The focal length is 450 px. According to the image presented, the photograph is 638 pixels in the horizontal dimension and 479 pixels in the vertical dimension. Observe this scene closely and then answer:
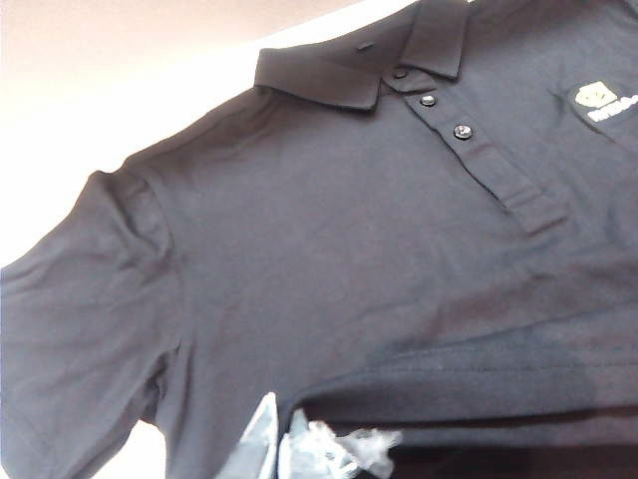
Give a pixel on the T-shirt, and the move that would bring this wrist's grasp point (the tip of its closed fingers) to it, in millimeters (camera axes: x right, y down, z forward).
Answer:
[329, 250], offset (10, -31, 190)

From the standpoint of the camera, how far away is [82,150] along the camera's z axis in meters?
0.382

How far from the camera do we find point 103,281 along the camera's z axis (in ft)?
0.972

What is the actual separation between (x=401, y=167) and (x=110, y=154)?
238mm

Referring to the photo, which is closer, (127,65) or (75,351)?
(75,351)

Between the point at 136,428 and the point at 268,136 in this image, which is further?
the point at 268,136

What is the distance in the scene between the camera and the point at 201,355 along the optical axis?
0.257 meters

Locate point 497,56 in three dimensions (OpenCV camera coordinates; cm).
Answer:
(13.5, -14.6, 36.0)

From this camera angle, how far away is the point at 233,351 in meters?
0.256

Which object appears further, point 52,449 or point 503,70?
point 503,70

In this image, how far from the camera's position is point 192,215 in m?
0.316

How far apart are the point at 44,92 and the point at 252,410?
0.337 meters

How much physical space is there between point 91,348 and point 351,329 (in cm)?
15.5

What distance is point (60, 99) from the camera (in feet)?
1.312

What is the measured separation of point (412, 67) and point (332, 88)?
6.6cm

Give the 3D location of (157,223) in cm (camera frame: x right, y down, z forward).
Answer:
(-11.9, -1.2, 31.7)

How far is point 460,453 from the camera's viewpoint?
21.4 cm

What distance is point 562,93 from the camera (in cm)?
33.0
